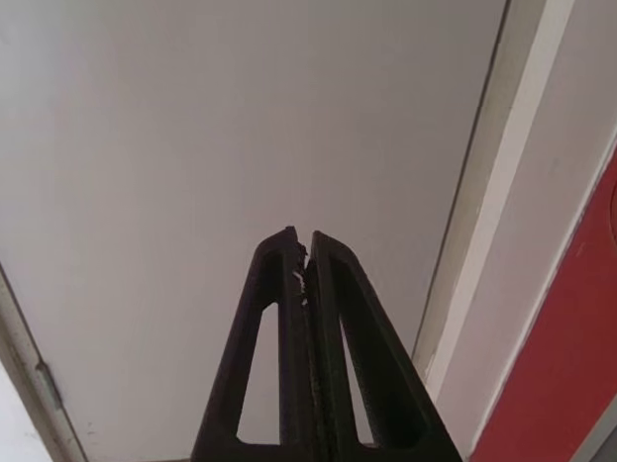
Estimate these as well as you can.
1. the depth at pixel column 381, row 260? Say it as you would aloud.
Seventy-six centimetres.
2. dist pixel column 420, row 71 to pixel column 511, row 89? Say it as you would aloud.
Nine centimetres.
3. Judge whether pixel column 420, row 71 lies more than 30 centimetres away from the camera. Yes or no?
Yes.
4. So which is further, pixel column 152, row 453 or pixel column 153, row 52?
Pixel column 152, row 453.
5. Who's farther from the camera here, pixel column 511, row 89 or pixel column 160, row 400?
Pixel column 160, row 400.
